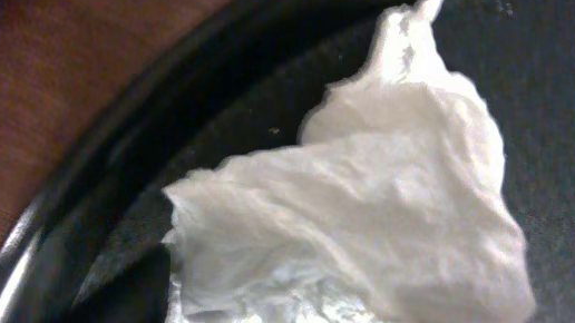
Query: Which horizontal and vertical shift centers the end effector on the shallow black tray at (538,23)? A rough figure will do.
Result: right by 7cm, up by 6cm
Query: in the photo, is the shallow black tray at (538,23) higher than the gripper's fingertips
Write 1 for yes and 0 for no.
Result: 1
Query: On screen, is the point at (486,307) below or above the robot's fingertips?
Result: below
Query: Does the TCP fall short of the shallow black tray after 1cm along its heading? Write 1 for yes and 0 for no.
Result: 1
